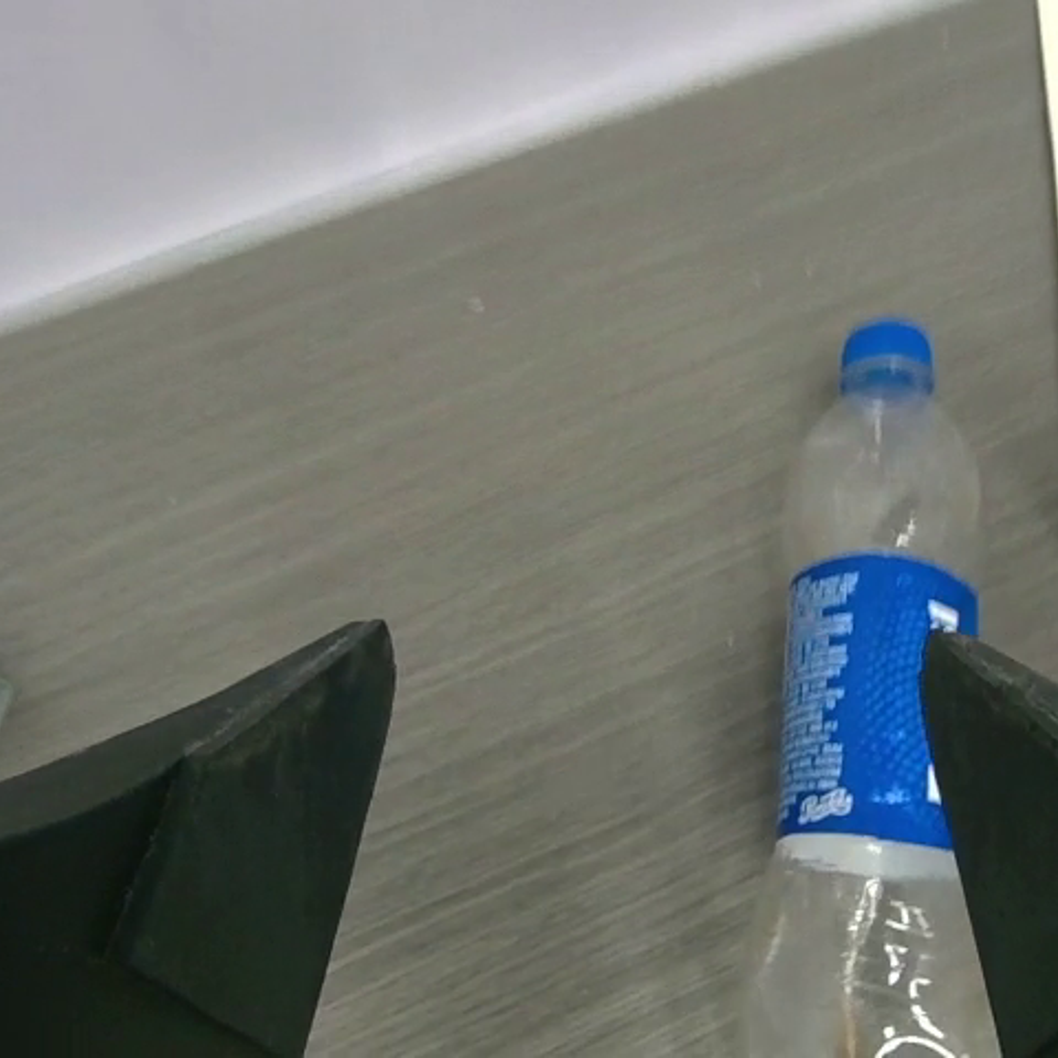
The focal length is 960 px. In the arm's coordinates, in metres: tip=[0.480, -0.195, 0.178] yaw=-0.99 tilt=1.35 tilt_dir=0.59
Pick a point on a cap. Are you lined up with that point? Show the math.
Cap: at (889, 342)
Where the gripper would land if lowered straight down: (685, 830)
Error right in the picture ≈ 0.070 m
Error up in the picture ≈ 0.148 m
Picture right, in the arm's axes = (cos(yaw), sin(yaw)) = (cos(-0.99), sin(-0.99)) = (0.549, -0.836)
Picture up, in the arm's axes = (-sin(yaw), cos(yaw)) = (0.836, 0.549)
Move = error right × picture right + error up × picture up = 0.070 × (0.549, -0.836) + 0.148 × (0.836, 0.549) = (0.162, 0.023) m
Goal = tip + move = (0.480, -0.195) + (0.162, 0.023) = (0.642, -0.172) m
Distance to move = √(0.162² + 0.023²) = 0.164 m
Lined up (within 0.02 m)? 0.164 ≥ 0.02, so no
